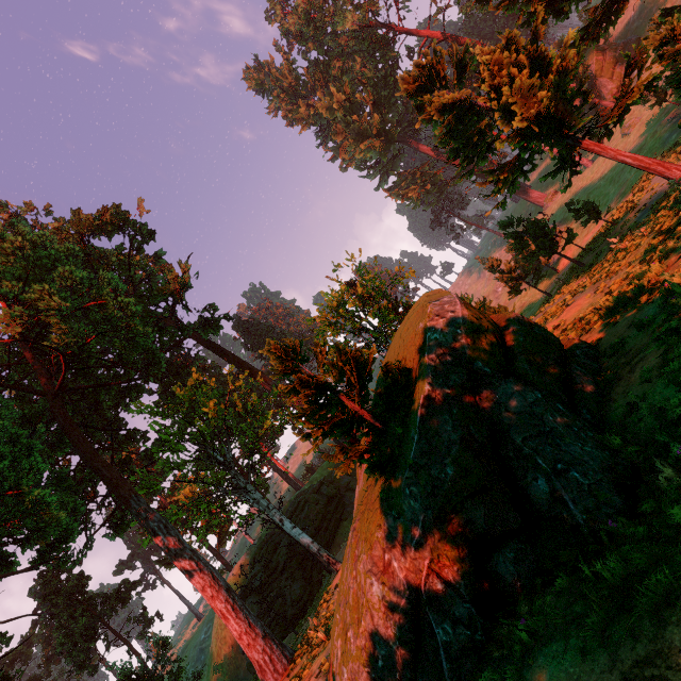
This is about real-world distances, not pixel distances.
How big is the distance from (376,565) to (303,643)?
12.8 m

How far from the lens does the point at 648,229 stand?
13250 millimetres

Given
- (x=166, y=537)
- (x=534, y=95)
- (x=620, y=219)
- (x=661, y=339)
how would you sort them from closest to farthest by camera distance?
(x=661, y=339) < (x=534, y=95) < (x=166, y=537) < (x=620, y=219)

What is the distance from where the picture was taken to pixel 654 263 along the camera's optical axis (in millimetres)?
9117

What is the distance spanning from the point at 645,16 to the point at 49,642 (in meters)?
135

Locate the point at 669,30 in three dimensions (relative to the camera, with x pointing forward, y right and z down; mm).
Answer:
(7711, 7458, -7024)

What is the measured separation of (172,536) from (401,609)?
49.5ft

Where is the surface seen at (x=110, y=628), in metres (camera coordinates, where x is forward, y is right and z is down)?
(39.84, -26.96, 33.68)

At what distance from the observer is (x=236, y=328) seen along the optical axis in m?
63.5

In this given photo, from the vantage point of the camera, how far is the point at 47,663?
198 feet

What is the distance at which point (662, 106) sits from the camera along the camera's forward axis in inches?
1283

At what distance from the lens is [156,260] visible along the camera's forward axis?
36375 mm

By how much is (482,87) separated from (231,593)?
24.6 m

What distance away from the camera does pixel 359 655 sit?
19.5ft

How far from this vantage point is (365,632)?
5918 mm

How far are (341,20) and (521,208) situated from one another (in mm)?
44484

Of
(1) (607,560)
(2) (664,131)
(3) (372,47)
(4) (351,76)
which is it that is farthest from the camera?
(4) (351,76)

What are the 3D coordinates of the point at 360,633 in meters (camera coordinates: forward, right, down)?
(6.03, 0.35, 5.19)

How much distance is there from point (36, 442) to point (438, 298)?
20.1 meters

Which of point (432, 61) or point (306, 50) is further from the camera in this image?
point (306, 50)

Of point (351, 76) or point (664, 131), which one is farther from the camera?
point (351, 76)

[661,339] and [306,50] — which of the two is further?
[306,50]

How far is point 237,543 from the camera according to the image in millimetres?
78688
